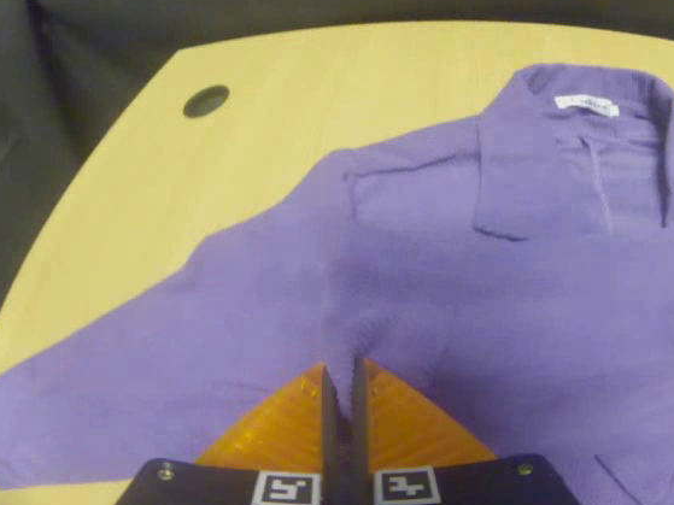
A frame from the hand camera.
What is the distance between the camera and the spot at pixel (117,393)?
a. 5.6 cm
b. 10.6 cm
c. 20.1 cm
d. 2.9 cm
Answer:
c
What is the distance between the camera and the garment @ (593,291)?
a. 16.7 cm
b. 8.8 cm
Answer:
a
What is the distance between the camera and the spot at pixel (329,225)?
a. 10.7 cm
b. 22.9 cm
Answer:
b
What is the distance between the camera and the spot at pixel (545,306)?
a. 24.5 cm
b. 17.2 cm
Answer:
b
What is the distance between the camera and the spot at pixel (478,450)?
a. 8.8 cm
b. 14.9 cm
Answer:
a
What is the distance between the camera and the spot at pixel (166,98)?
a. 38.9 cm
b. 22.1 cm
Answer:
a
